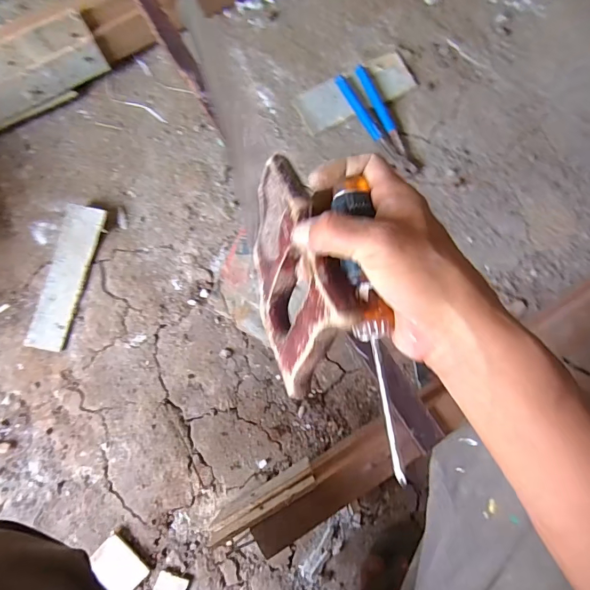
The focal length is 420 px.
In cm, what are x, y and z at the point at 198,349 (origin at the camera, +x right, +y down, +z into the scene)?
(-15.6, 8.8, 67.7)

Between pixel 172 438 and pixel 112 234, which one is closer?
pixel 172 438

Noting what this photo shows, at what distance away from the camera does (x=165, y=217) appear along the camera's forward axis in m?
0.737

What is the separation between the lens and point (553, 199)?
0.735 meters

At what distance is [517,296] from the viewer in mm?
710

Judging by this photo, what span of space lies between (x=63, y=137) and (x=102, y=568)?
28.51 inches

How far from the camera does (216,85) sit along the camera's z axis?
778 mm

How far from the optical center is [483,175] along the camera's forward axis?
74.6 centimetres

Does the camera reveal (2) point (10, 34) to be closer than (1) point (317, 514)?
No

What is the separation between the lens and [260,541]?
525 mm

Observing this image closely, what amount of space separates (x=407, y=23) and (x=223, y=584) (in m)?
1.018

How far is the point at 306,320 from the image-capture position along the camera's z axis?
0.907 feet

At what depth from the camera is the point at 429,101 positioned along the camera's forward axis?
30.59 inches

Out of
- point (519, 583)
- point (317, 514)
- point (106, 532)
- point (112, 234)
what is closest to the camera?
point (519, 583)

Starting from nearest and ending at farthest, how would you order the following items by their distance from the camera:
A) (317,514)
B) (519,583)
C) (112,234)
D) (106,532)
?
(519,583)
(317,514)
(106,532)
(112,234)

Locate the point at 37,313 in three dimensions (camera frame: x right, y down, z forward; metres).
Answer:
(-0.420, 0.030, 0.683)

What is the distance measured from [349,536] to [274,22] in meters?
0.905

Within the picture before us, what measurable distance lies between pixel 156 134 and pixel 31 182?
23.9 cm

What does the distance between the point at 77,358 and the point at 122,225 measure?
0.235m

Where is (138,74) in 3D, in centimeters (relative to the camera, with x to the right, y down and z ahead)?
(-29.4, -41.6, 79.0)

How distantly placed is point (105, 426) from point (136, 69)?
64.9 cm

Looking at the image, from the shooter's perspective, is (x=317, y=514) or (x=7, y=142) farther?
(x=7, y=142)

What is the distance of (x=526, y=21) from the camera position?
2.653ft
